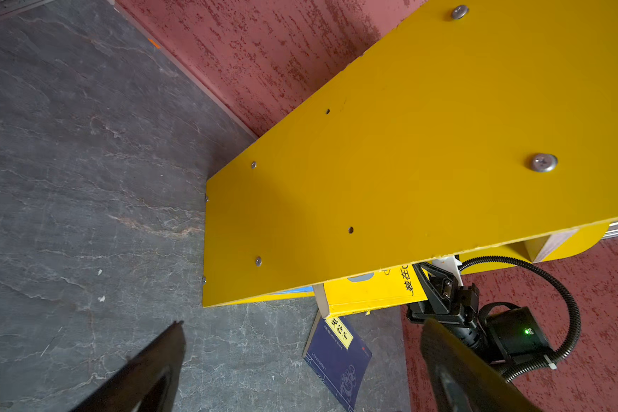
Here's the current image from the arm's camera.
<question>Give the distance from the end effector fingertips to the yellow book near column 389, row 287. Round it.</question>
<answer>11 inches</answer>
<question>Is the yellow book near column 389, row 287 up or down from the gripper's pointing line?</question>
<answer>down</answer>
